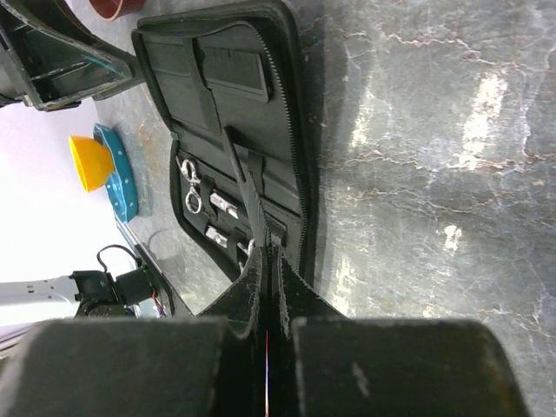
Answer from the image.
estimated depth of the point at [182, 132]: 334 mm
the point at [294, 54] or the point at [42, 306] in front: the point at [294, 54]
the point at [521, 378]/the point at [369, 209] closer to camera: the point at [521, 378]
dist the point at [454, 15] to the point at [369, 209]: 92 mm
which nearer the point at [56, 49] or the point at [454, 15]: the point at [454, 15]
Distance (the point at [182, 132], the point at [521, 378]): 311 mm
